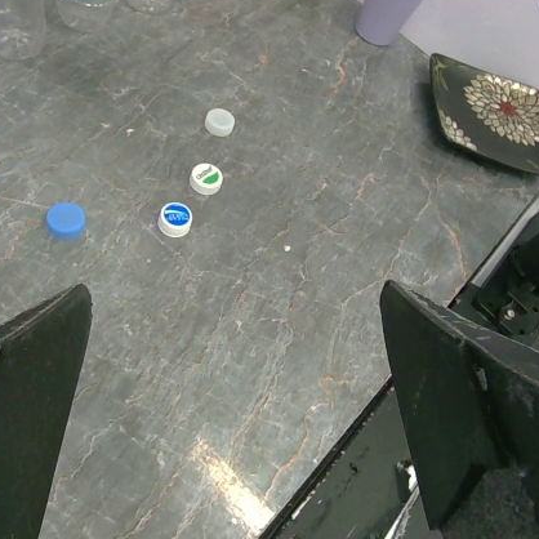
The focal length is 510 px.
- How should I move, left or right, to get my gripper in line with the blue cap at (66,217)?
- left
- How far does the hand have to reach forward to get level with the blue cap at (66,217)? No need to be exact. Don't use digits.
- twenty-one centimetres
